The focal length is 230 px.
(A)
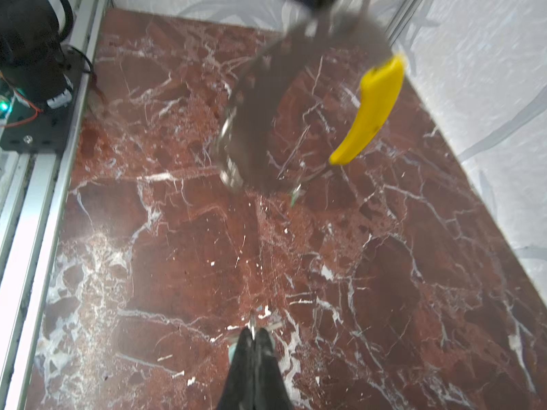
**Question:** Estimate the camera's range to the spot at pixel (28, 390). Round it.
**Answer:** The depth is 8 in.

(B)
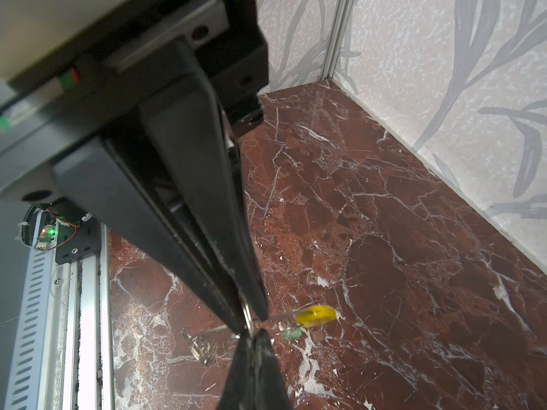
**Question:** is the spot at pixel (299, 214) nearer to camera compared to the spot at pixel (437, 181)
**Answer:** Yes.

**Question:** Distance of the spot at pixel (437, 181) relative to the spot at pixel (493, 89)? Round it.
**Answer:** It's about 7 in.

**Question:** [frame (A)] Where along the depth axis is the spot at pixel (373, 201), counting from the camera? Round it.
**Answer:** Roughly 16 in from the viewpoint.

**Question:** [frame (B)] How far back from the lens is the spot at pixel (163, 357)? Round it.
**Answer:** It's roughly 12 in from the lens.

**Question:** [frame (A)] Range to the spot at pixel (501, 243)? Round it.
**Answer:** That's 18 in.

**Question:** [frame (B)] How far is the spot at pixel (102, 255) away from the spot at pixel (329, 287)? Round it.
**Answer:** roughly 16 in

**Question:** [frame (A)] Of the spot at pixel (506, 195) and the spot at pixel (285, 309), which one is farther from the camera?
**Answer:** The spot at pixel (506, 195), I'd say.

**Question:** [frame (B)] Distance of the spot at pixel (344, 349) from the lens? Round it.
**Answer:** Estimated at 14 in.

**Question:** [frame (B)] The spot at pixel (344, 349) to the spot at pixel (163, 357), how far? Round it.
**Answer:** ~10 in

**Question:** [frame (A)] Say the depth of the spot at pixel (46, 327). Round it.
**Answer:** Around 8 in.

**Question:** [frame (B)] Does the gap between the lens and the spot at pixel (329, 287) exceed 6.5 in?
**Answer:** Yes.

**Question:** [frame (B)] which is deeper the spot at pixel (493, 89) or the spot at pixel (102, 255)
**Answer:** I think the spot at pixel (493, 89).

